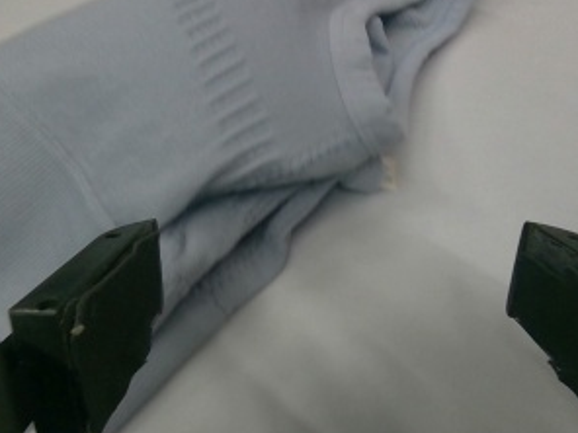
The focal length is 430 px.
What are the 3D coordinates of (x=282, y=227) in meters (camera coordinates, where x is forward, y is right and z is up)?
(0.151, -0.002, -0.004)

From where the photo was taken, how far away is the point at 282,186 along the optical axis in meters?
0.16

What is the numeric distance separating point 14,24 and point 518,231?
1.090 feet

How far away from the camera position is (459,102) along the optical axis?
0.20 m

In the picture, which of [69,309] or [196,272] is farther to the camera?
[196,272]

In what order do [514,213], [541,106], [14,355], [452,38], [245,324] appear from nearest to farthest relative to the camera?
[14,355], [245,324], [514,213], [541,106], [452,38]

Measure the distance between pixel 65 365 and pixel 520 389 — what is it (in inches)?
4.74

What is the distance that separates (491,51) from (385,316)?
0.17 metres

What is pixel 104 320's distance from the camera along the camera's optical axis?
71 mm

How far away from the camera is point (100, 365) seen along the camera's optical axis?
69 millimetres

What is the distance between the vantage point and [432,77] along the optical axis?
0.22 m

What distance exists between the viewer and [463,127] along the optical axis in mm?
193

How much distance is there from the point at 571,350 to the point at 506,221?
3.57 inches

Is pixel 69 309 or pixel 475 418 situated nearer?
pixel 69 309

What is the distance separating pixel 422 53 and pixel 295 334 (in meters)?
0.17

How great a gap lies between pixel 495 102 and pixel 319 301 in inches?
5.32

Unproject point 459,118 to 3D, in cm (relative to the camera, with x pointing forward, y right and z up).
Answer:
(19.7, 8.0, 4.6)

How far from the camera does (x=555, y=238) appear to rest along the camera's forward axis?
8.2 centimetres

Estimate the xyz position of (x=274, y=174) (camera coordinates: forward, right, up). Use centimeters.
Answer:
(15.4, -0.5, 1.5)

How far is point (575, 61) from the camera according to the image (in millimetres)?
219

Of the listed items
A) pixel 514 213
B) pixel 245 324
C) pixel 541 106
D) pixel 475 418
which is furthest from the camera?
pixel 541 106

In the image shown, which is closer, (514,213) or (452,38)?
(514,213)

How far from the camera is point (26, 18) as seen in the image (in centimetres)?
29.4
